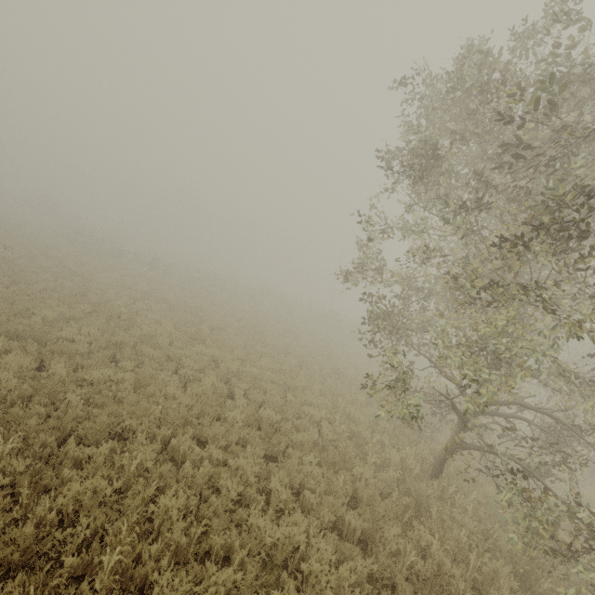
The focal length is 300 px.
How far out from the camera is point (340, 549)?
5.20m

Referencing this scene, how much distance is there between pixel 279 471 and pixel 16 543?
4.41 meters

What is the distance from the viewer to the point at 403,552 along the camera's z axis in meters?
5.23

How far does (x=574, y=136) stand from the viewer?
11.0 ft

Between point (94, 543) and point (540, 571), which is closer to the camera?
point (94, 543)

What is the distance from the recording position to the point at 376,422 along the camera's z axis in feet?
37.4

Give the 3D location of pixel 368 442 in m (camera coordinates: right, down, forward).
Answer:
(2.12, 4.30, 8.85)

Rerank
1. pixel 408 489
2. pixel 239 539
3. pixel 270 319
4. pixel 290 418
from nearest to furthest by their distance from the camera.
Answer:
pixel 239 539
pixel 408 489
pixel 290 418
pixel 270 319

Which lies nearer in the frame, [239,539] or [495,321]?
[495,321]

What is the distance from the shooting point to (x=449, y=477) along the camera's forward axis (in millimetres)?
8594

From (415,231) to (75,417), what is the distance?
8647 millimetres

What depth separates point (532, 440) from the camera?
6.43 meters

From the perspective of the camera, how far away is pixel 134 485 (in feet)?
15.8

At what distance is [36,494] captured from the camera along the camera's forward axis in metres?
4.16

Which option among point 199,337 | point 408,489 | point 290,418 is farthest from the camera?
point 199,337

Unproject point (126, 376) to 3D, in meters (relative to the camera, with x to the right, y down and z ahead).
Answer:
(-4.52, 2.11, 7.89)

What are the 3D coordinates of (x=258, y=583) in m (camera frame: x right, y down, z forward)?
(-0.54, 4.01, 4.17)

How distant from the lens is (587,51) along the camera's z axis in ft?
16.3

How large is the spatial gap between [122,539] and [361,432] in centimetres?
703

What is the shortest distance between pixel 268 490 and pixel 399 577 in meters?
2.74

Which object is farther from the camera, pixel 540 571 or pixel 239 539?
pixel 540 571
